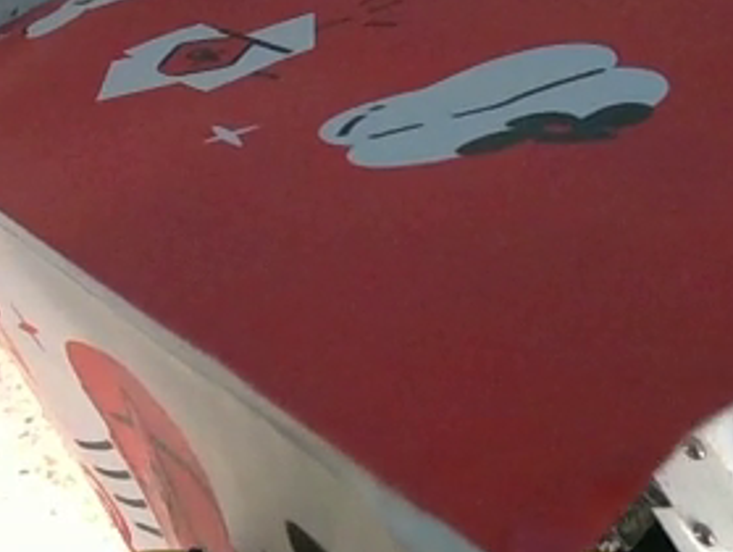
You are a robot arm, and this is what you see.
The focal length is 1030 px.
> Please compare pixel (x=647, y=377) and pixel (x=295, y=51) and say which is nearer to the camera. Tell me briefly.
Pixel (x=647, y=377) and pixel (x=295, y=51) differ in depth, and the closer of them is pixel (x=647, y=377).
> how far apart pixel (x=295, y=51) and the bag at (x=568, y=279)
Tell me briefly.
Measured in 3D, the distance from pixel (x=295, y=51) to the bag at (x=568, y=279) is 9.3 cm.
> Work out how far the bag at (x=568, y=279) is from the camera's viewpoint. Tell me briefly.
The depth of the bag at (x=568, y=279) is 9.4 cm.
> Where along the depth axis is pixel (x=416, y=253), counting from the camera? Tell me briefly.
Relative to the camera, pixel (x=416, y=253) sits at a depth of 10.6 cm.
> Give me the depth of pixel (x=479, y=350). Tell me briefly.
Looking through the camera, pixel (x=479, y=350) is about 9.0 cm away.
